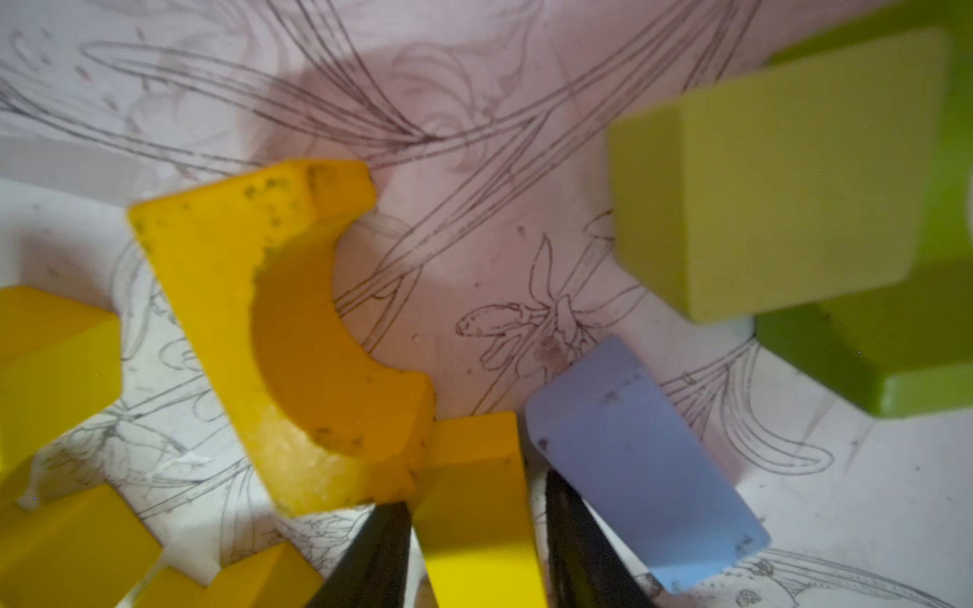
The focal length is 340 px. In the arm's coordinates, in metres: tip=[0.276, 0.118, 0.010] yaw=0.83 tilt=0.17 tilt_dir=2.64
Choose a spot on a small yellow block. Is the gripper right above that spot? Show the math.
Small yellow block: at (474, 453)
Where the gripper would land: (479, 493)
Error right in the picture ≈ -0.001 m
Error up in the picture ≈ 0.018 m
Picture right, in the arm's axes = (cos(yaw), sin(yaw)) = (cos(0.83), sin(0.83)) = (0.675, 0.738)
Picture up, in the arm's axes = (-sin(yaw), cos(yaw)) = (-0.738, 0.675)
Move = error right × picture right + error up × picture up = -0.001 × (0.675, 0.738) + 0.018 × (-0.738, 0.675) = (-0.014, 0.011) m
Target = tip + move = (0.276, 0.118) + (-0.014, 0.011) = (0.262, 0.129) m
Distance to move = √((-0.014)² + 0.011²) = 0.018 m
Lined up (within 0.02 m)? 0.018 < 0.02, so yes
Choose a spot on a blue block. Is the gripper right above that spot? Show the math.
Blue block: at (641, 462)
Where the gripper would land: (479, 493)
Error right in the picture ≈ 0.038 m
Error up in the picture ≈ 0.021 m
Picture right, in the arm's axes = (cos(yaw), sin(yaw)) = (cos(0.83), sin(0.83)) = (0.675, 0.738)
Picture up, in the arm's axes = (-sin(yaw), cos(yaw)) = (-0.738, 0.675)
Move = error right × picture right + error up × picture up = 0.038 × (0.675, 0.738) + 0.021 × (-0.738, 0.675) = (0.010, 0.042) m
Target = tip + move = (0.276, 0.118) + (0.010, 0.042) = (0.286, 0.160) m
Distance to move = √(0.010² + 0.042²) = 0.043 m
Lined up (within 0.02 m)? 0.043 ≥ 0.02, so no
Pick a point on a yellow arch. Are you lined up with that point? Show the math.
Yellow arch: at (295, 338)
Where the gripper would land: (479, 493)
Error right in the picture ≈ -0.035 m
Error up in the picture ≈ 0.050 m
Picture right, in the arm's axes = (cos(yaw), sin(yaw)) = (cos(0.83), sin(0.83)) = (0.675, 0.738)
Picture up, in the arm's axes = (-sin(yaw), cos(yaw)) = (-0.738, 0.675)
Move = error right × picture right + error up × picture up = -0.035 × (0.675, 0.738) + 0.050 × (-0.738, 0.675) = (-0.061, 0.008) m
Target = tip + move = (0.276, 0.118) + (-0.061, 0.008) = (0.215, 0.126) m
Distance to move = √((-0.061)² + 0.008²) = 0.062 m
Lined up (within 0.02 m)? 0.062 ≥ 0.02, so no
